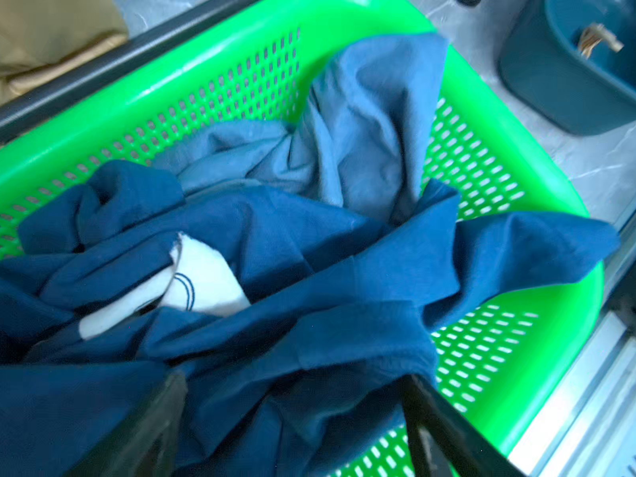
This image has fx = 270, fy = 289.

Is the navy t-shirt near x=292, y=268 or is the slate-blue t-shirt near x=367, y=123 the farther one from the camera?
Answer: slate-blue t-shirt
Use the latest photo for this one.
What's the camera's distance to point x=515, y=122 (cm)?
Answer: 18.3
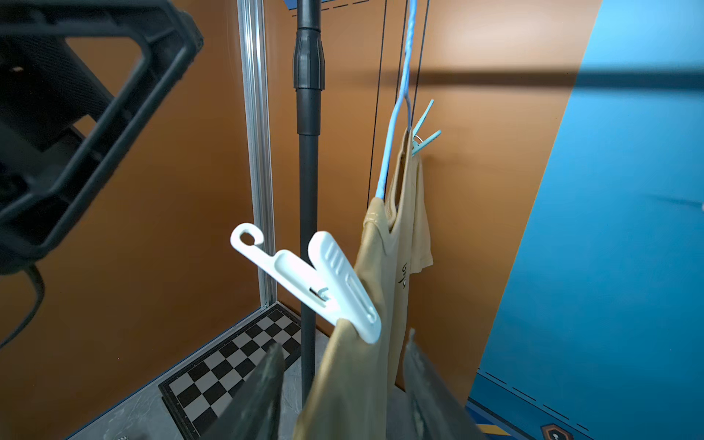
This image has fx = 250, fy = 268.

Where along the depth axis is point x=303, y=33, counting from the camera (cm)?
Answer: 23.8
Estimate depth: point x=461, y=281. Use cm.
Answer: 45.3
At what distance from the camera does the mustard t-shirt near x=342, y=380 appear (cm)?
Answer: 9.2
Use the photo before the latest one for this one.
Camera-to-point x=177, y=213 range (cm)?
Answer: 12.5
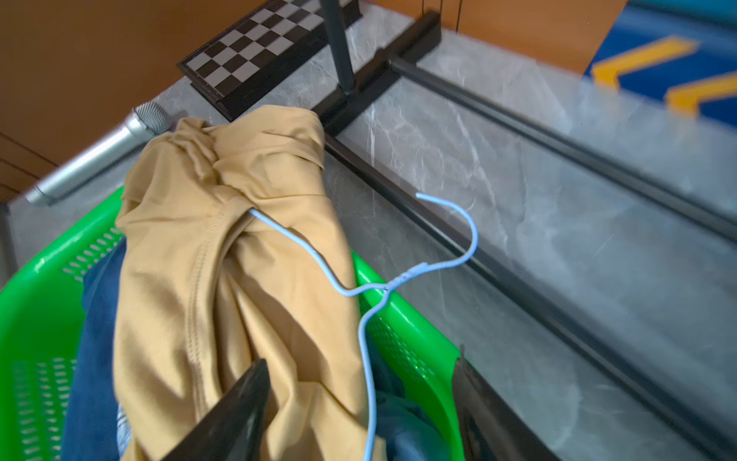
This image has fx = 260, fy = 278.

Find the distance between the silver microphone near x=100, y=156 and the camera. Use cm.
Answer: 40.7
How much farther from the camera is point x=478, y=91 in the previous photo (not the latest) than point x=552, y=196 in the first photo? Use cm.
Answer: 18.2
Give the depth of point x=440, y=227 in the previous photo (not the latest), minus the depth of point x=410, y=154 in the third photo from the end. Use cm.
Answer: 27.3
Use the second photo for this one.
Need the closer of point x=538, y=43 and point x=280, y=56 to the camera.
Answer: point x=538, y=43
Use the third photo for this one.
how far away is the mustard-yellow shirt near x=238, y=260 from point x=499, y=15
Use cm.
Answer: 47.0
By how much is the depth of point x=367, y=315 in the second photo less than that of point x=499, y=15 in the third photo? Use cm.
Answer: 27.3
